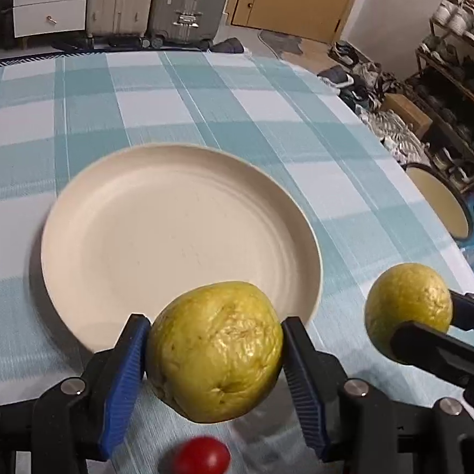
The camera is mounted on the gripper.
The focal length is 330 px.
**Question:** Because of the cream plate at (149, 224), which side of the frame is the safe lane, right or left?
**Answer:** right

**Question:** Placing a thin print of this photo face down on a lightbox and looking down through the paper, which side would the cream plate at (149, 224) appear on: left or right?
**Answer:** right

**Question:** Picture a shutter sliding up over the image from the bottom. Which gets covered first: the red fruit at (200, 461) or the lumpy yellow fruit at (216, 345)?
**Answer:** the red fruit

